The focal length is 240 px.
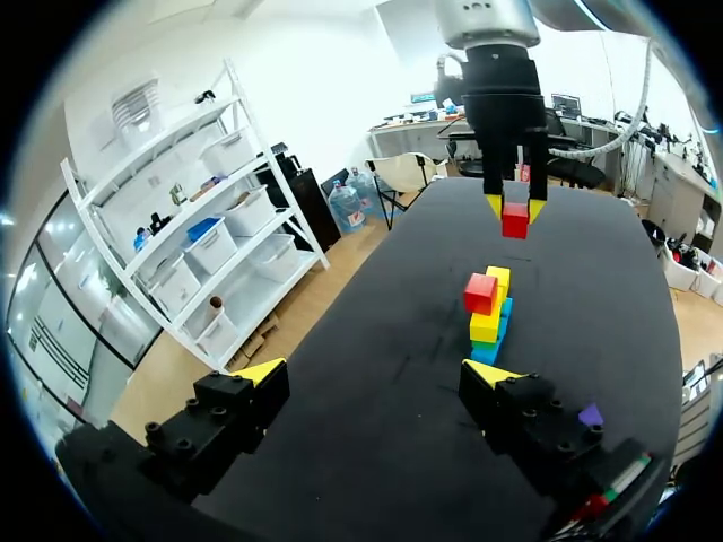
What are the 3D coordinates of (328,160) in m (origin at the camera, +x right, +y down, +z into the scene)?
(-0.443, -1.152, 2.155)

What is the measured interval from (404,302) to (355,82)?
2.878m

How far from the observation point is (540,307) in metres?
0.297

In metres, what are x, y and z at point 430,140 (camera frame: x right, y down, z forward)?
(0.768, -1.784, 2.702)

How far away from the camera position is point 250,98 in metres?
1.360

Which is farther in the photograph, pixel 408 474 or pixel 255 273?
pixel 255 273

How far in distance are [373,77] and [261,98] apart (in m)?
1.614

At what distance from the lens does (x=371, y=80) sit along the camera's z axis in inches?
88.38

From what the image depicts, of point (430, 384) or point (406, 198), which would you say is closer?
point (430, 384)

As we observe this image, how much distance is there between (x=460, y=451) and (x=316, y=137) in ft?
8.016

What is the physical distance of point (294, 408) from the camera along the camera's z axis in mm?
302

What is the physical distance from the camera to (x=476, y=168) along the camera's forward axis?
1560 millimetres

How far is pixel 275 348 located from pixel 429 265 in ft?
4.121

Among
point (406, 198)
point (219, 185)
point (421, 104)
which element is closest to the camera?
point (219, 185)

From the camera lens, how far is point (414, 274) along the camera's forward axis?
43.8 cm

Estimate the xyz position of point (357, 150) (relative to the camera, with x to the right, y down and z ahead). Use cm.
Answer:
(-16.8, -140.5, 240.3)

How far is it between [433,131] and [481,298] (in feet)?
10.180

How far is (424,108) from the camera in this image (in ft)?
7.471

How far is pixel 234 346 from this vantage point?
49.96 inches

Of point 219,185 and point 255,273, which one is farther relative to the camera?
point 255,273

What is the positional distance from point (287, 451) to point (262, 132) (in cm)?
149.7

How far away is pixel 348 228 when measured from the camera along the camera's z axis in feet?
6.814

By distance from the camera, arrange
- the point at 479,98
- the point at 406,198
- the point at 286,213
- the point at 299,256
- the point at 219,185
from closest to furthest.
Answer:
the point at 479,98 → the point at 219,185 → the point at 286,213 → the point at 299,256 → the point at 406,198
